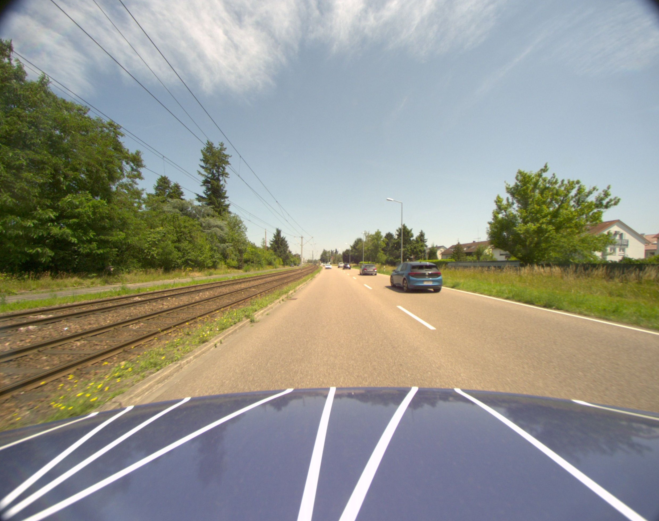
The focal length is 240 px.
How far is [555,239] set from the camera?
2085cm

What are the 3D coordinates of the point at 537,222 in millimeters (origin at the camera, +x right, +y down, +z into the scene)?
(20244, -3637, 23369)

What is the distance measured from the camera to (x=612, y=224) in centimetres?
4378

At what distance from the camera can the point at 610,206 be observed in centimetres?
2046

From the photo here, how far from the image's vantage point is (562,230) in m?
24.7

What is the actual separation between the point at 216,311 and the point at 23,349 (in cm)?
450

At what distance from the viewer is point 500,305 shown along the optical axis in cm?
868

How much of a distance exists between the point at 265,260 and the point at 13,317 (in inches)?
2067

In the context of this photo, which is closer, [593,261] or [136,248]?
[593,261]

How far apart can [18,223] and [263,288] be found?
12327 mm

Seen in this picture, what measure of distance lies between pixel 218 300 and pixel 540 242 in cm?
2831

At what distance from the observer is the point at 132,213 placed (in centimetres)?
2056

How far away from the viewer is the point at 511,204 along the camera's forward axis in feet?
80.6

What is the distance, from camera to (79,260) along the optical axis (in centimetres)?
1605

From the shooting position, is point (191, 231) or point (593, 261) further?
point (191, 231)

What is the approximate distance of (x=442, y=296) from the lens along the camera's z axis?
11.5 metres

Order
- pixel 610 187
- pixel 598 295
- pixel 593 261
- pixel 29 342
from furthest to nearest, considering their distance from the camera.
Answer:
1. pixel 610 187
2. pixel 593 261
3. pixel 598 295
4. pixel 29 342

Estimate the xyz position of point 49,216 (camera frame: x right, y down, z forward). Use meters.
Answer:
(-15.36, -2.35, 13.57)

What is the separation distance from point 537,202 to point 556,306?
22.0m

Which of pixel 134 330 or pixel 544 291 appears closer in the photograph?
pixel 134 330

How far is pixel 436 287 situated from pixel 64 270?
22595mm

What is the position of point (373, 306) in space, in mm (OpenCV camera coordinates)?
(1674, 1755, 9112)

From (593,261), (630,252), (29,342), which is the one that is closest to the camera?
(29,342)
